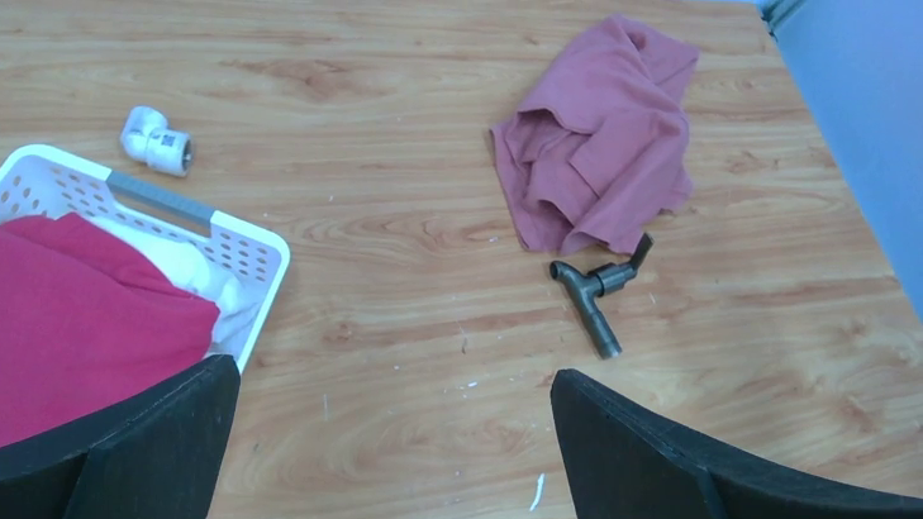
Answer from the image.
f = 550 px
Operator: If the gripper was sweeping leftward in the camera view to line up with the white fitting and stopped now, which describes its error, overshot or stopped short?
Robot: stopped short
Operator: Scanning sideways across the image, starting from which edge, left or right, would the basket at (48, 182) turn up later?
Robot: right
